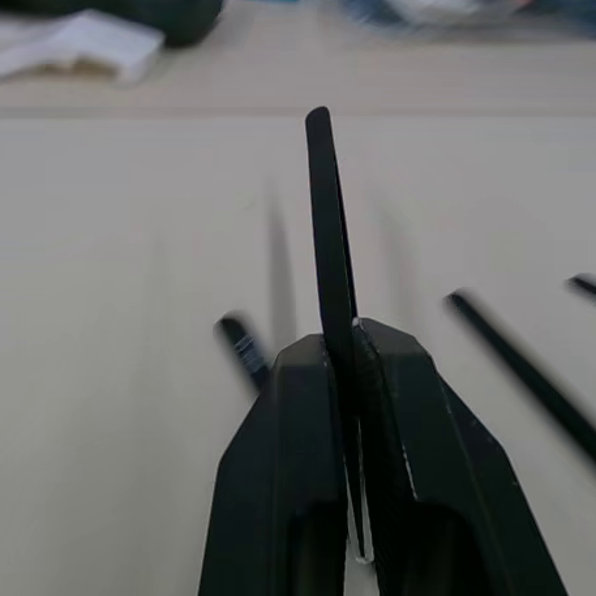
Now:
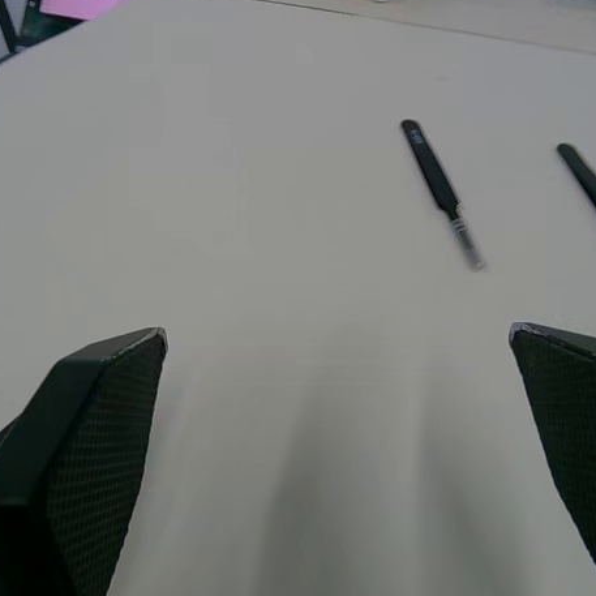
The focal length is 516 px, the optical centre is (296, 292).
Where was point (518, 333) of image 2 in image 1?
on the gripper
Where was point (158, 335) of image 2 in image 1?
on the gripper
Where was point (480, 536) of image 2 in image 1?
out of view
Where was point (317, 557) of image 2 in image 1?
out of view
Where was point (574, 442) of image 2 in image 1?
on the gripper
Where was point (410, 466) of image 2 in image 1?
out of view
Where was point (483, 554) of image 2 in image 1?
out of view
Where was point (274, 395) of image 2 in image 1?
out of view
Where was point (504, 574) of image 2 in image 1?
out of view
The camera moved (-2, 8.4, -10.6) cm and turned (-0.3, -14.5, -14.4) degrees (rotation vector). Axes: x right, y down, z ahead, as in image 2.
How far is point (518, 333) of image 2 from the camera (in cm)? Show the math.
In image 1: it moves with the camera, so can't triangulate
Depth ≈ 10.0 cm
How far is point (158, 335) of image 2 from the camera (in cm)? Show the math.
In image 1: it moves with the camera, so can't triangulate
Depth ≈ 9.9 cm
